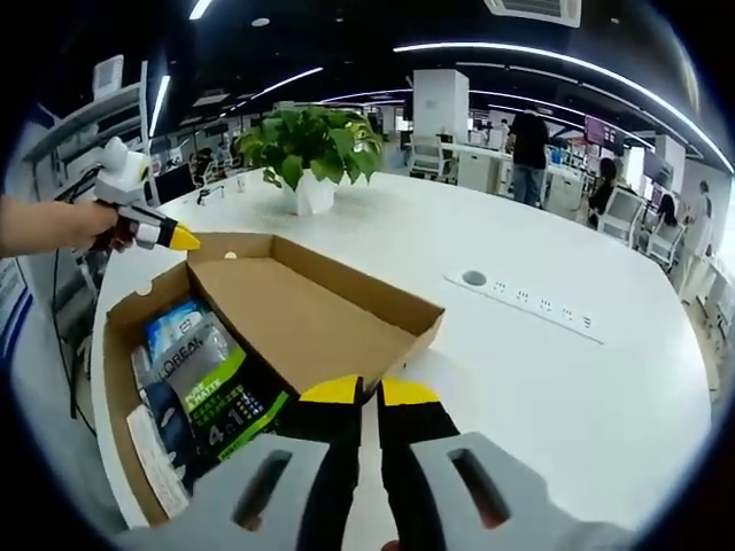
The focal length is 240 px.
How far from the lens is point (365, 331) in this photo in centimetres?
23.8

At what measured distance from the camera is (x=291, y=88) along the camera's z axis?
4707 millimetres

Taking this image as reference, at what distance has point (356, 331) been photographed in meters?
0.231

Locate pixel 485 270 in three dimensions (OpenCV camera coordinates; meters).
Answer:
(0.201, -0.002, 0.382)

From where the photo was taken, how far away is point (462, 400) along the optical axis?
19.9 centimetres

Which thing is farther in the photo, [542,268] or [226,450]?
[542,268]

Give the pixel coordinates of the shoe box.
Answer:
(115, 379)

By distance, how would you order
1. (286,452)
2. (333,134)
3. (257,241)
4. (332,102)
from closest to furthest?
(286,452) → (257,241) → (333,134) → (332,102)

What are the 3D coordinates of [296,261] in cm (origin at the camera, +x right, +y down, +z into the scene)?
(-10.5, -1.6, 34.7)

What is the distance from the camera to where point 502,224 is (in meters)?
0.554

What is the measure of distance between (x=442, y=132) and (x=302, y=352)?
5560mm

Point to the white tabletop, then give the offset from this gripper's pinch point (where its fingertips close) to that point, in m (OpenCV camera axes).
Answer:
[551,379], offset (0.197, 0.067, 0.068)

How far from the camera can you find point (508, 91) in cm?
396.9

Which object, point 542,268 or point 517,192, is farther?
point 517,192

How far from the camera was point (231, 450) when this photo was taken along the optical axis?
0.343 feet

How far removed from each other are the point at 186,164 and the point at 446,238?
2.864 metres

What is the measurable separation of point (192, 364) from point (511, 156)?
122.45 inches

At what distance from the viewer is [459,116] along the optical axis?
14.014ft

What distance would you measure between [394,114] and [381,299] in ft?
20.801
